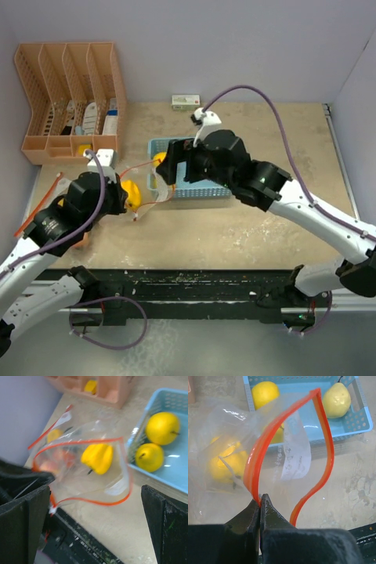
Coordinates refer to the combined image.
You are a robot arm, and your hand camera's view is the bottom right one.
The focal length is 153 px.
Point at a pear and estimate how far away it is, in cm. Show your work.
Location: (336, 400)
Endpoints: (331, 386), (341, 416)
Size in the image = sqrt((341 - 331)**2 + (416 - 386)**2) = 32 px
Actual size ~ 8.2 cm
Depth = focal length * actual size / size in the image = 153 * 8.2 / 32 = 39.2 cm
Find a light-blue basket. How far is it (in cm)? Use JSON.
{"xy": [362, 419], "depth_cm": 38.9}
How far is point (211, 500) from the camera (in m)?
0.347
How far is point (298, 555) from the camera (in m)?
0.029
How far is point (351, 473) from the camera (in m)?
0.437
